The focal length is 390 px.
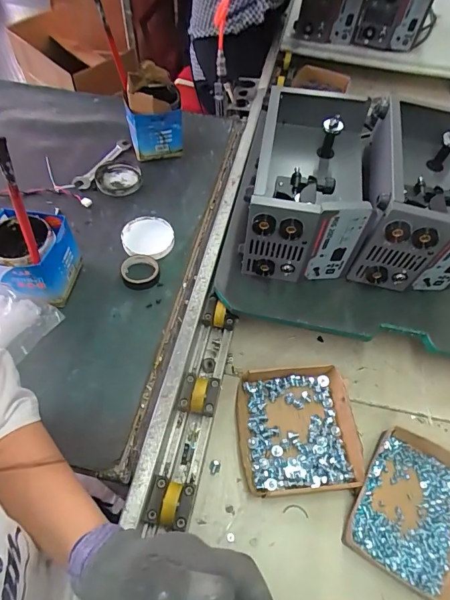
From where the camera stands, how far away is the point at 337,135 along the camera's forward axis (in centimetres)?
63.5

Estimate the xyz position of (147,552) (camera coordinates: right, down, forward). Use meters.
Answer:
(-0.059, 0.191, 0.294)

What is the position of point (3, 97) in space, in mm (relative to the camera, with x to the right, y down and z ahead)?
(-493, -450, 860)

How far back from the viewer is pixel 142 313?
0.585 metres

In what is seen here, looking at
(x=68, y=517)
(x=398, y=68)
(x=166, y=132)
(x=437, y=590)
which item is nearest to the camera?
(x=68, y=517)

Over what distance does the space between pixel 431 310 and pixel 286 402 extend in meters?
0.267

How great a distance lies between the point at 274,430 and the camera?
56.7 cm

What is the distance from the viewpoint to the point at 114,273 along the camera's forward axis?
0.618m

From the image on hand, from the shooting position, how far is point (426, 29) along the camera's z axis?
1.169m

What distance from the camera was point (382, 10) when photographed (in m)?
1.032

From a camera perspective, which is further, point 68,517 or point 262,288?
point 262,288

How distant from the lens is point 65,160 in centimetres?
75.6

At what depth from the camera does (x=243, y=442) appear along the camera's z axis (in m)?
0.543

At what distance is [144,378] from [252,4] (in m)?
0.961

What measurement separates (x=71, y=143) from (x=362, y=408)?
0.726 meters

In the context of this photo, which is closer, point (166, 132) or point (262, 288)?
point (262, 288)

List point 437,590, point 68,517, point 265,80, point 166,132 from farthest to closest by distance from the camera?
point 265,80 → point 166,132 → point 437,590 → point 68,517

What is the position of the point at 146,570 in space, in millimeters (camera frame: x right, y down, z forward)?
(-56, 193, 277)

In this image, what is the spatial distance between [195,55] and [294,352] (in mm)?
920

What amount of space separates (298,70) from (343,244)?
2.462 feet

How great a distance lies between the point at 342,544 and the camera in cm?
49.8

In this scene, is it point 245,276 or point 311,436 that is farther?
point 245,276

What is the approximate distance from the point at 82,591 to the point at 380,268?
52.1 centimetres
